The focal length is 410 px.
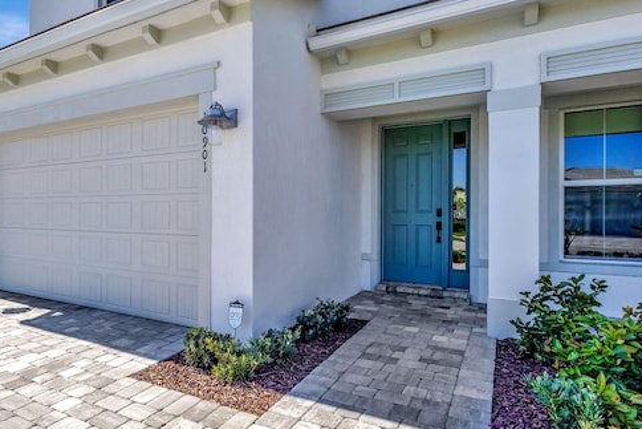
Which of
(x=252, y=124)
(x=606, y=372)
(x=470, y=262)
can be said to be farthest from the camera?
(x=470, y=262)

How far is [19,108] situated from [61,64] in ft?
4.29

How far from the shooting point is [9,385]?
11.0 ft

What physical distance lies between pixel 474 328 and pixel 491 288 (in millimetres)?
653

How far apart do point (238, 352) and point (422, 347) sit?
6.53 ft

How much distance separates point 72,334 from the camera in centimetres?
477

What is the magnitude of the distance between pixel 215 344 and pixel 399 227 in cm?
402

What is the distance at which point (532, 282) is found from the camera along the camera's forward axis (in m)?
4.63

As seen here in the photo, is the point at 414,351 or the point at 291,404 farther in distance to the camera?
the point at 414,351

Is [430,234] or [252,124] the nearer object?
[252,124]

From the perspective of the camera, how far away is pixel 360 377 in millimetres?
3738

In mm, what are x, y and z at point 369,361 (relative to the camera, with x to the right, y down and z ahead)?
(466, 1455, 4101)

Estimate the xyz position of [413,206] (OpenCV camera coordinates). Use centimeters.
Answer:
(148, -13, 687)

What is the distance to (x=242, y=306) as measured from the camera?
4.16 metres

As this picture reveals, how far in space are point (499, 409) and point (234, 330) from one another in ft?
8.33

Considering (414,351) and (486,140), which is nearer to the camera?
(414,351)

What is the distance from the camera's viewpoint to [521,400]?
3.33 meters

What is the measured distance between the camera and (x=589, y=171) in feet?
17.8

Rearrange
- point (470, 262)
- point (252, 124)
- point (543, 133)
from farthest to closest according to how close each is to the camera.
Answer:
point (470, 262) > point (543, 133) > point (252, 124)

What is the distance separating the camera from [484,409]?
3.20 m

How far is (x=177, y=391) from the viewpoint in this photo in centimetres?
338

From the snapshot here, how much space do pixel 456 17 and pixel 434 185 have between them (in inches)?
107

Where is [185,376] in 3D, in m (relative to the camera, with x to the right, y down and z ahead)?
(-1.25, 1.48, 3.66)
